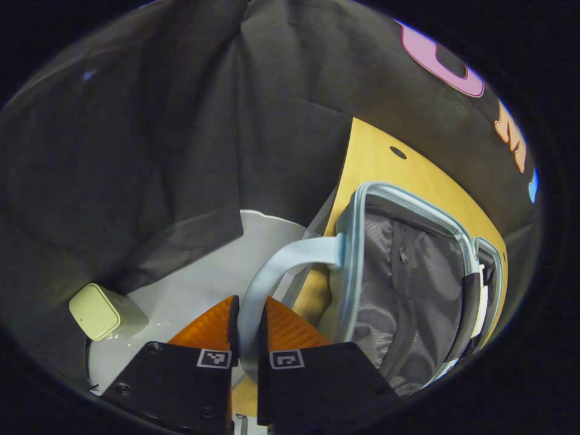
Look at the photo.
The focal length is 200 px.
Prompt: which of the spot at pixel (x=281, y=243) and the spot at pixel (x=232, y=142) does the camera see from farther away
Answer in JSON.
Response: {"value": "spot at pixel (x=281, y=243)"}

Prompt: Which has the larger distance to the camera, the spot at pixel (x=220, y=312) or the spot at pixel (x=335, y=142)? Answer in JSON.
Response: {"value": "spot at pixel (x=335, y=142)"}

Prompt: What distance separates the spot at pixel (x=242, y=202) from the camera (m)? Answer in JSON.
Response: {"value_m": 0.993}

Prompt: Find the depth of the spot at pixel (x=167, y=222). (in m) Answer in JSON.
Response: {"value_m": 0.586}

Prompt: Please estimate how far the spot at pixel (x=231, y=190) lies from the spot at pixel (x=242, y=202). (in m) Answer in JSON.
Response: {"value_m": 0.226}

